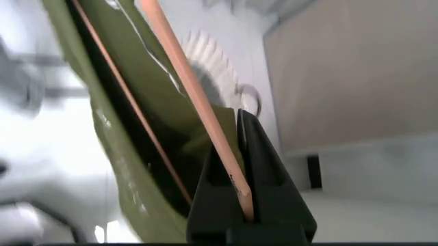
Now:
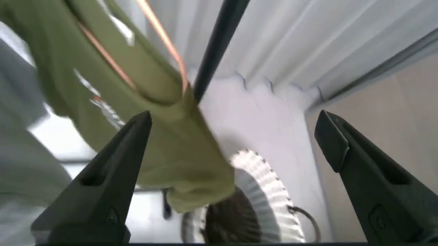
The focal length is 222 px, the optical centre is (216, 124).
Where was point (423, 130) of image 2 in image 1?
[359, 34]
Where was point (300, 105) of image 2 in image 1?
[258, 27]
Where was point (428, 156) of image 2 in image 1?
[359, 57]
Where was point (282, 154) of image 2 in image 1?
[239, 70]
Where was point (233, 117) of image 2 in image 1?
[190, 31]
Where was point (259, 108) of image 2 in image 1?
[217, 25]
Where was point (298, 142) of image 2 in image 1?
[254, 61]
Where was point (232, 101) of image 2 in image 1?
[190, 15]
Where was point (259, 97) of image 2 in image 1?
[218, 14]
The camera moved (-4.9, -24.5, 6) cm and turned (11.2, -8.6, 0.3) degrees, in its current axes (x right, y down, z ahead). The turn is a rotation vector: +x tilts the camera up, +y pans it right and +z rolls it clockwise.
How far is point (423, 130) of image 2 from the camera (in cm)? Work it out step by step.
In image 1: (359, 34)
Lens distortion: too large to triangulate
Estimated depth ≈ 87.4 cm
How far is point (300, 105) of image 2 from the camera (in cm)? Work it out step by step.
In image 1: (258, 27)
Lens distortion: small
Without the rotation = (258, 27) rotated by (-11.2, 8.6, -0.3) degrees = (290, 72)
Shift in y = 72 - 105 = -33 px
Pixels from centre = 72 - 124 = -52 px
Depth = (focal length · move down - pixels from centre · move ahead) / shift = (222 · (-24.5) - (-52) · 6) / (-33) = (-5439 - (-312)) / (-33) = -5127 / (-33) = 155.4 cm
